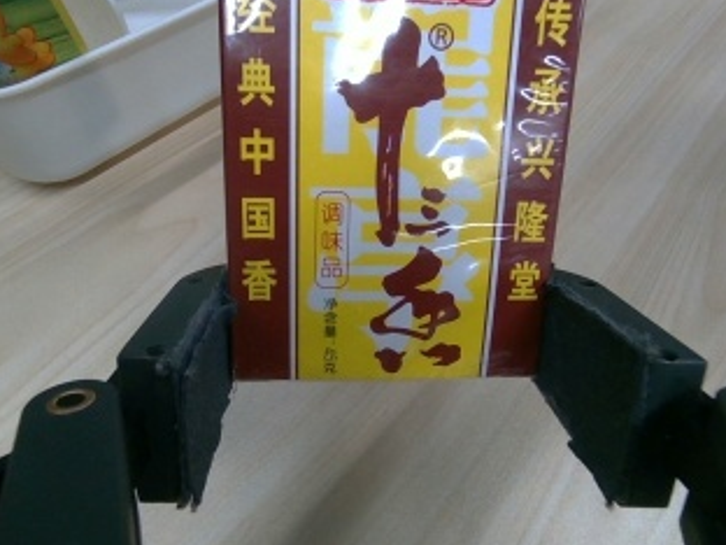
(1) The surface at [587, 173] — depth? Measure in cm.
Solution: 22.1cm, roughly.
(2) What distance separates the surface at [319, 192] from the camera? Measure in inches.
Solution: Around 3.3in.
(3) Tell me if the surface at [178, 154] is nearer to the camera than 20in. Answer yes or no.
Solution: Yes
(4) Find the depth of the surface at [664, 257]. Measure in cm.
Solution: Depth: 19.8cm.
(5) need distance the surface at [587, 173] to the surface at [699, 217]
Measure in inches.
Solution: Around 1.8in, point to point.
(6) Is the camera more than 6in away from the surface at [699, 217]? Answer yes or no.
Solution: Yes
